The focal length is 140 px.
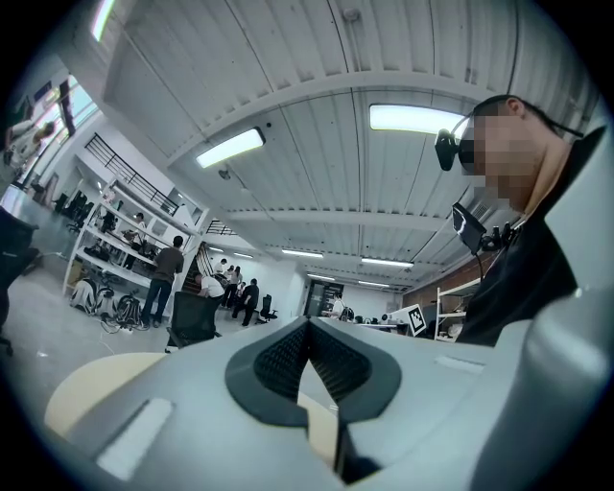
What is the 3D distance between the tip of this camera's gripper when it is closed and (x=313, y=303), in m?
5.102

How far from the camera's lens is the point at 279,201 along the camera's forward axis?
9.100 feet

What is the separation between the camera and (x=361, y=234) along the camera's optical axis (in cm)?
308.5

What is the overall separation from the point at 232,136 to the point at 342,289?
5037 millimetres

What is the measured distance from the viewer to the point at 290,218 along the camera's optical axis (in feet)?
9.474

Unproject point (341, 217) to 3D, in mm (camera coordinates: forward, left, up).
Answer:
(2494, -599, 493)

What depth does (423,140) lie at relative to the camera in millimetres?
1051

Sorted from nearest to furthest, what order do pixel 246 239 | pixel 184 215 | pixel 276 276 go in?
pixel 246 239 → pixel 276 276 → pixel 184 215

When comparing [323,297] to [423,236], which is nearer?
[423,236]

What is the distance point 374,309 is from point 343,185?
14.172 feet

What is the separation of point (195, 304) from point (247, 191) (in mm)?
1776

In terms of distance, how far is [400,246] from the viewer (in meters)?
3.072

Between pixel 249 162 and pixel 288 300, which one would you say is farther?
pixel 288 300

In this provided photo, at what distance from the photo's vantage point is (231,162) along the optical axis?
2.030m

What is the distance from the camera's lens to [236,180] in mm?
2432

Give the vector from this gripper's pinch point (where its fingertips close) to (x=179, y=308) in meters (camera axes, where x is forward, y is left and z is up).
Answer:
(0.895, 1.168, -0.526)

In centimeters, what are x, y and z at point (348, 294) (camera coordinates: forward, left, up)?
(480.1, -145.0, -174.8)

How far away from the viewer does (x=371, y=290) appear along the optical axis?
4.731 m

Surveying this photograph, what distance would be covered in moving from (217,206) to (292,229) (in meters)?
2.070

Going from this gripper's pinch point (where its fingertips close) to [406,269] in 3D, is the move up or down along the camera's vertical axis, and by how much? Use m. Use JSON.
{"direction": "down", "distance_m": 0.606}

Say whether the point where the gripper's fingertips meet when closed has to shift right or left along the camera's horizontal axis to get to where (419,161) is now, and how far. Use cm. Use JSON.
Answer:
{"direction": "right", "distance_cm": 128.5}

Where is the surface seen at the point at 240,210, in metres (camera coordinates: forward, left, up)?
(3.425, 1.693, 0.877)

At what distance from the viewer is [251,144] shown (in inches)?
49.79

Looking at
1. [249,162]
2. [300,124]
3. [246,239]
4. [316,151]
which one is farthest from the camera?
[246,239]

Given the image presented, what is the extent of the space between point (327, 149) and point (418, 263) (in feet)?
12.789

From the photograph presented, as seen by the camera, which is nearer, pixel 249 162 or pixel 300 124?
pixel 300 124

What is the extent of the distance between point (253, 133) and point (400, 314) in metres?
1.688
